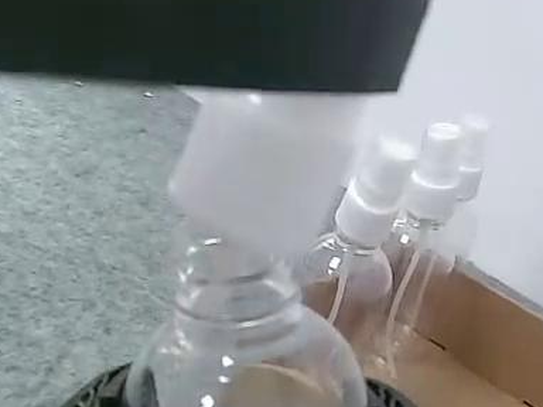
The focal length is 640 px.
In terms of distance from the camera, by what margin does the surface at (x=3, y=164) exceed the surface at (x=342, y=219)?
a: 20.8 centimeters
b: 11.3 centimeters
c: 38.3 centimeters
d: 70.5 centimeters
a
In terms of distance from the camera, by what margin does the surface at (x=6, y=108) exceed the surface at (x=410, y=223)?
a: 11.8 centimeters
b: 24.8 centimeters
b
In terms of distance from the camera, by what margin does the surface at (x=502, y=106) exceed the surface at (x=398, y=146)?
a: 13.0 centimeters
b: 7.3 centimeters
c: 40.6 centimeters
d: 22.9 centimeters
d
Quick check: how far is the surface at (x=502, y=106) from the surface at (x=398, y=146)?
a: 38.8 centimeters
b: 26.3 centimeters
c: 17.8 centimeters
b
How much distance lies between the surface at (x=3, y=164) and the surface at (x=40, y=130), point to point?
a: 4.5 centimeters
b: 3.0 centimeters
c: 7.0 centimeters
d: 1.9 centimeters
c
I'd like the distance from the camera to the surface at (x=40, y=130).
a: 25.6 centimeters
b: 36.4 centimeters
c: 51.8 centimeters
c
